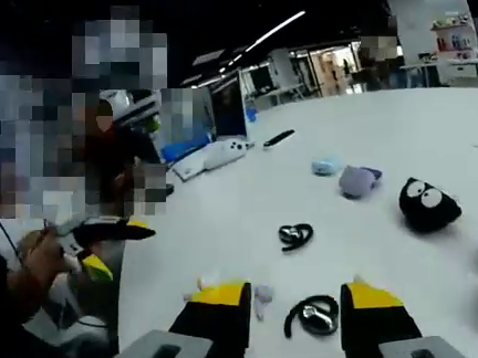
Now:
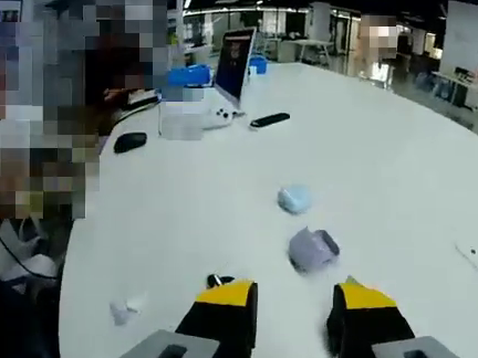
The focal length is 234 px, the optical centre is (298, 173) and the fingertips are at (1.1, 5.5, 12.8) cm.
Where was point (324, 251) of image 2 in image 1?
[369, 177]
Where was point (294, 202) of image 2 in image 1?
[330, 165]
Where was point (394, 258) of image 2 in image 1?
[429, 166]
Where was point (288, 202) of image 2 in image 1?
[324, 168]
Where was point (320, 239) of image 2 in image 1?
[364, 170]
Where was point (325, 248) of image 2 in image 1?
[369, 174]
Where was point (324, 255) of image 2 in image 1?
[369, 180]
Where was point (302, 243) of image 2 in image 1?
[352, 177]
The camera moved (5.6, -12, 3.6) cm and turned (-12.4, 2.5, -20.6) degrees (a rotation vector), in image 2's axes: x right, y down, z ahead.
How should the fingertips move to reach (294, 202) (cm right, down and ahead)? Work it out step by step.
In image 1: (330, 165)
Lens distortion: small
Corrected for the turn = (330, 165) rotated by (12.4, -2.5, 20.6) degrees = (330, 125)
Disparity in y = 125 - 202 = -77 px
Pixels from centre = 125 - 173 = -48 px
Depth = (focal length * move down - pixels from centre * move ahead) / disparity = (234 * (-12) - (-48) * 3.6) / (-77) = (-2808 - (-172.8)) / (-77) = -2635.2 / (-77) = 34.2 cm
Right of the camera = (x - centre x) * depth / focal length = (294 - 298) * 34.2 / 234 = -0.6 cm
Down from the camera = (y - centre y) * depth / focal length = (202 - 173) * 34.2 / 234 = 4.2 cm
Offset = (right, down, depth) - fingertips = (-0.6, 4.2, 34.2) - (1.1, 5.5, 12.8) = (-1.7, -1.3, 21.4) cm
Would closing now pinch that exact spot? no
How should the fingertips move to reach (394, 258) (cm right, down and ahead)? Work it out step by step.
In image 1: (429, 166)
Lens distortion: large, but it has little effect on this depth
Corrected for the turn = (429, 166) rotated by (12.4, -2.5, 20.6) degrees = (420, 161)
Disparity in y = 161 - 258 = -97 px
Pixels from centre = 161 - 173 = -12 px
Depth = (focal length * move down - pixels from centre * move ahead) / disparity = (234 * (-12) - (-12) * 3.6) / (-97) = (-2808 - (-43.2)) / (-97) = -2764.8 / (-97) = 28.5 cm
Right of the camera ≈ 13.1 cm
Down from the camera ≈ 11.5 cm
Offset = (right, down, depth) - fingertips = (13.1, 11.5, 28.5) - (1.1, 5.5, 12.8) = (12.0, 6.0, 15.7) cm
Would closing now pinch that exact spot? no
